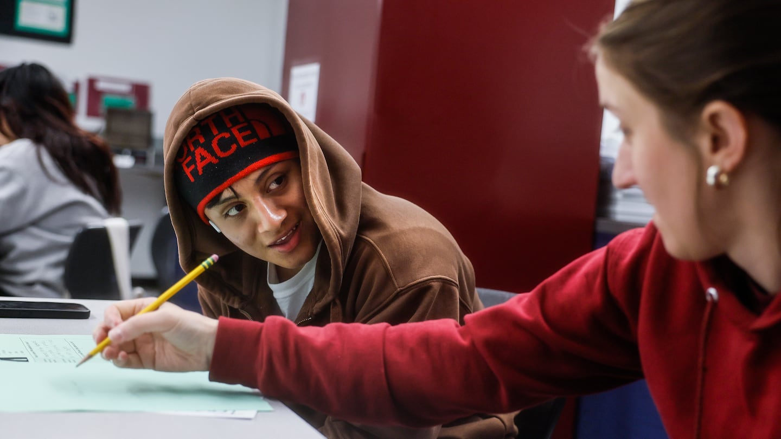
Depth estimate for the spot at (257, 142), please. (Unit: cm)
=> 128.5
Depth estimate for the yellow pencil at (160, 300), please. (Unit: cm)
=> 106.3
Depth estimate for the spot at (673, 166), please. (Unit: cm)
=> 84.5
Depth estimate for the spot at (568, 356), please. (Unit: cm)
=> 103.6
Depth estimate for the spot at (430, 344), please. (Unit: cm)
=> 106.0
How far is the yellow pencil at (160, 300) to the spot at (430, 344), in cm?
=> 25.8
